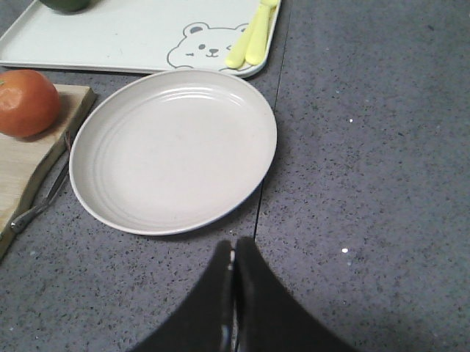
### Relative to the gripper in the camera image, which side does the orange at pixel (30,100) occupy, left or right?
Left

### Would a small rightward step of the gripper, as seen by the wrist camera, shrink its side-to-side gap to the orange at pixel (30,100)?
No

